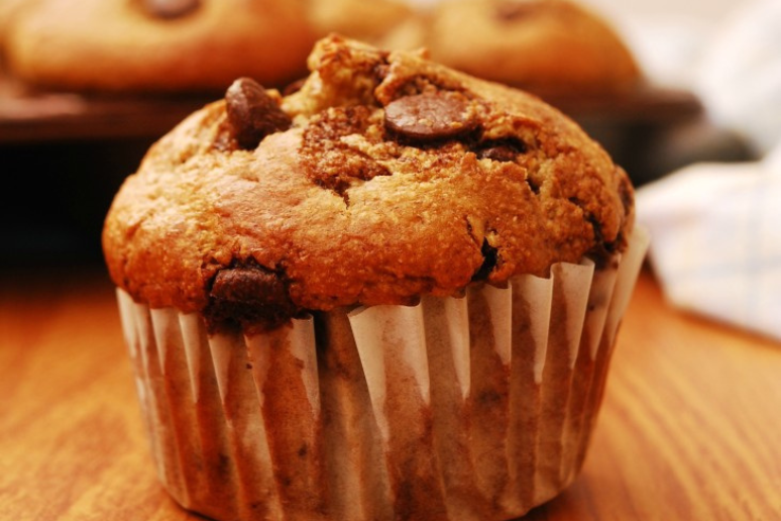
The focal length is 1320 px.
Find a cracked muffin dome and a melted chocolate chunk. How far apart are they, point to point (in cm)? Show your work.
Cracked muffin dome: at (361, 194), depth ≈ 17.0 cm
Melted chocolate chunk: at (430, 117), depth ≈ 17.9 cm
Difference in the image plane ≈ 1.4 cm
Depth difference = 17.9 − 17.0 = 0.9 cm
Total distance = √(difference in the image plane² + depth difference²) = √(1.4² + 0.9²) = 1.7 cm
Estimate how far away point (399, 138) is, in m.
0.18
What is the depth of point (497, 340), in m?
0.17
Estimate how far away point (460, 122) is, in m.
0.18
